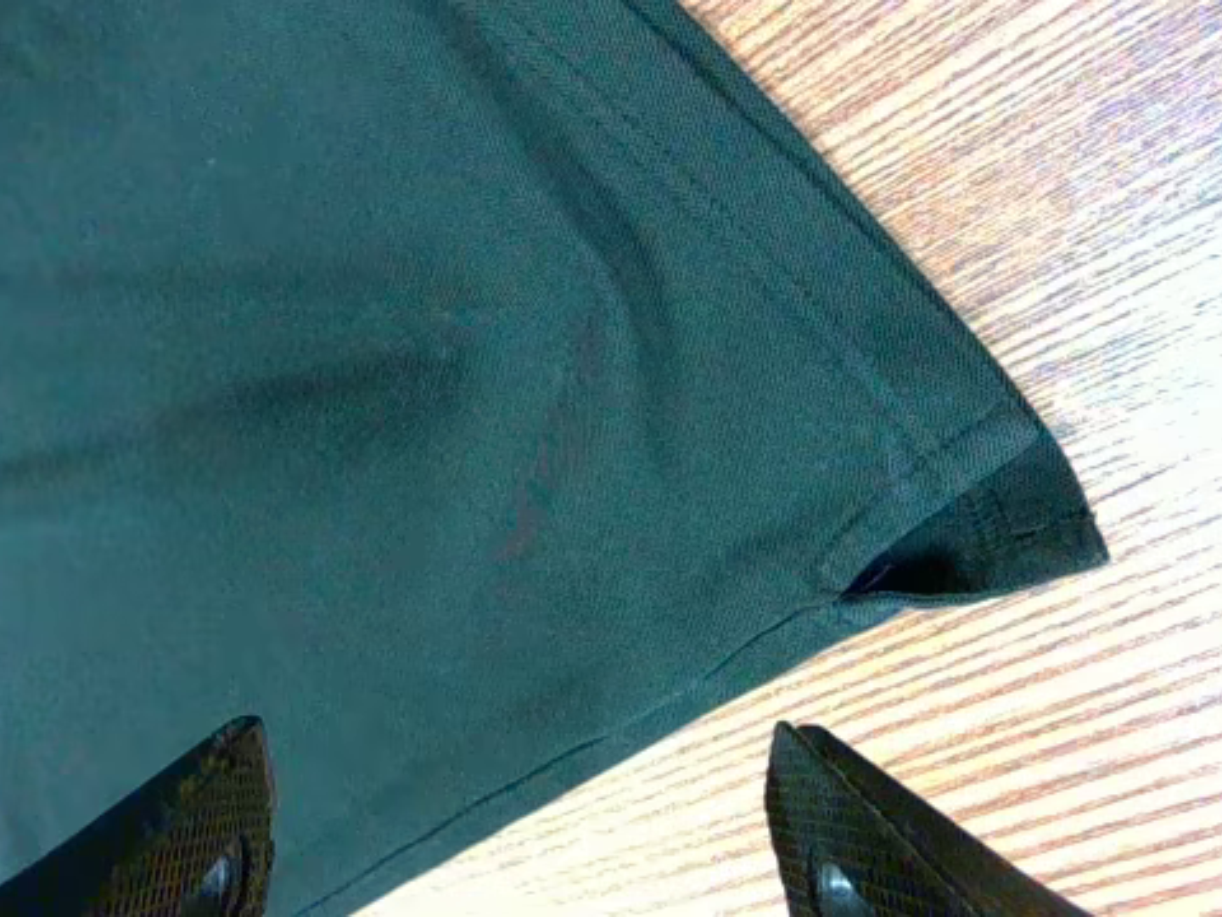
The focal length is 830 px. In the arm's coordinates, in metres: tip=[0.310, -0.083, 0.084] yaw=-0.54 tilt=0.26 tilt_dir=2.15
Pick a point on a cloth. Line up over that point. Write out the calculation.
Cloth: pixel (362, 385)
Going straight down, the gripper lands at: (640, 483)
Error right in the image ≈ -0.066 m
Error up in the image ≈ 0.018 m
Image right, in the arm's axes = (cos(yaw), sin(yaw)) = (cos(-0.54), sin(-0.54)) = (0.858, -0.514)
Image up, in the arm's axes = (-sin(yaw), cos(yaw)) = (0.514, 0.858)
Move = error right · image right + error up · image up = -0.066 · (0.858, -0.514) + 0.018 · (0.514, 0.858) = (-0.047, 0.049) m
Goal = tip + move = (0.310, -0.083) + (-0.047, 0.049) = (0.263, -0.034) m
Distance to move = √((-0.047)² + 0.049²) = 0.068 m
Lined up already (within 0.02 m)? 0.068 ≥ 0.02, so no
